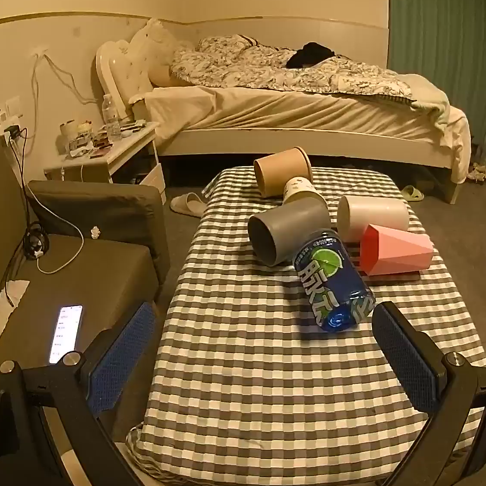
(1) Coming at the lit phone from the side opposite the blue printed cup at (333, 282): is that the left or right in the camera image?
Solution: Left.
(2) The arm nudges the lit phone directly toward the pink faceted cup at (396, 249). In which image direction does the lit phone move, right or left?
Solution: Right.
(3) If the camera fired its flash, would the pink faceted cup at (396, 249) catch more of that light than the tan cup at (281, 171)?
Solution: Yes.
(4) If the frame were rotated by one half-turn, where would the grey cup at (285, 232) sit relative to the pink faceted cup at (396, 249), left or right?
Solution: Right.
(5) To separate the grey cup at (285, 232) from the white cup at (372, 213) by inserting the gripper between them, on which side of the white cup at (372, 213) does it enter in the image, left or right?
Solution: Left.
